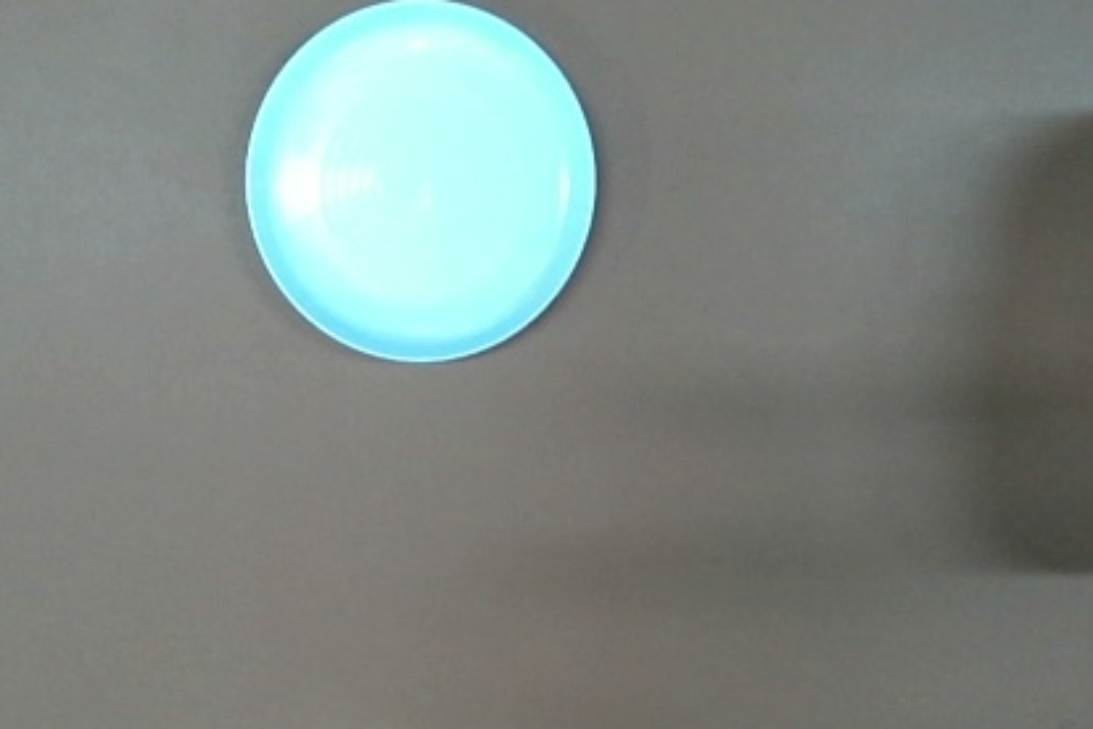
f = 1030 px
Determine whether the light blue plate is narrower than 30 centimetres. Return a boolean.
True
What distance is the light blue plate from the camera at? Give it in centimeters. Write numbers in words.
Fifty-five centimetres.
